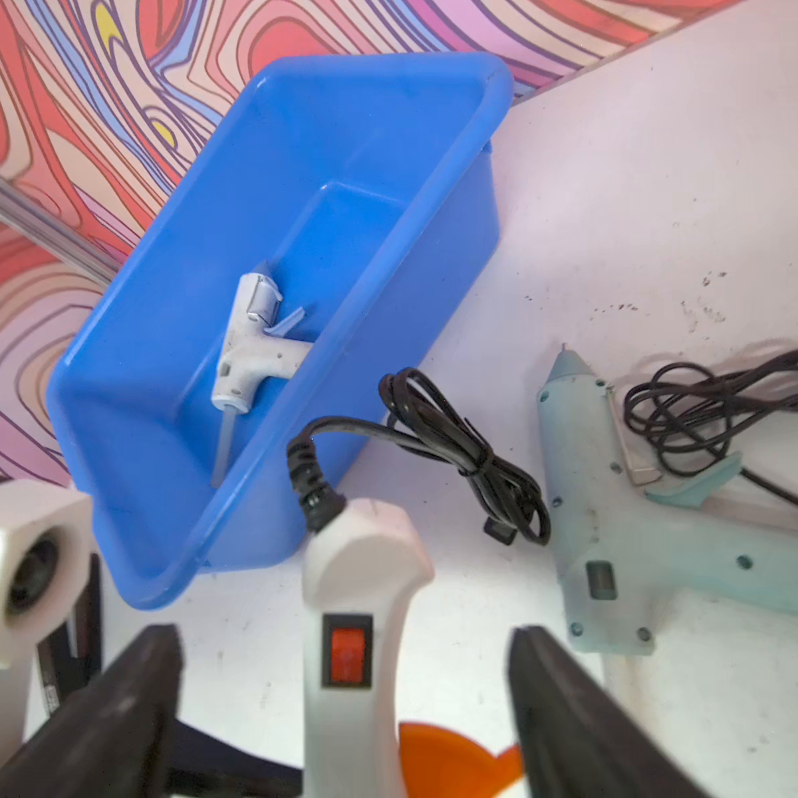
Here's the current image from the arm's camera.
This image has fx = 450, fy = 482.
| the glue gun located at column 638, row 546 range from camera | 0.230 m |
| the glue gun located at column 638, row 546 horizontal offset from tool tip | 0.146 m right |
